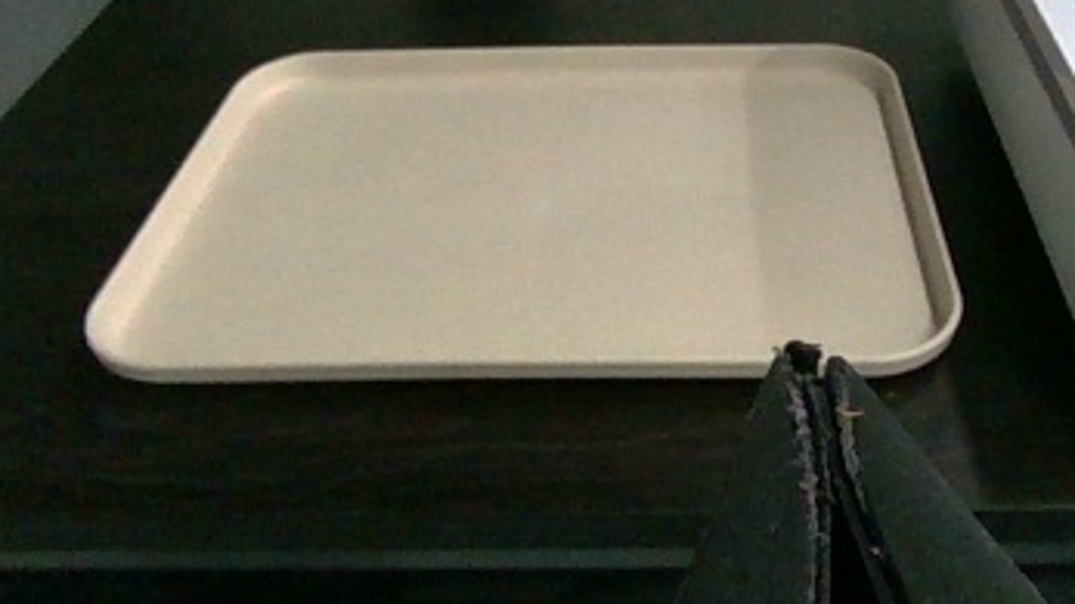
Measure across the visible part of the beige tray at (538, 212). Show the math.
True size ≈ 30.0 cm
Edge pixels: (149, 215), (930, 210)
Size in pixels = √((930 - 149)² + (215 - 210)²) = 781 px
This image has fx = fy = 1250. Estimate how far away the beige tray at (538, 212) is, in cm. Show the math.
Distance from the camera = focal length · true size / size in pixels = 1250 · 30.0 / 781 = 48.0 cm
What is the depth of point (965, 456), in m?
0.381
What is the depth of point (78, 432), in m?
0.402
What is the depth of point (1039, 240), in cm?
47.1
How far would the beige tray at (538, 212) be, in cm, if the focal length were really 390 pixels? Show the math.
Distance from the camera = focal length · true size / size in pixels = 390 · 30.0 / 781 = 15.0 cm
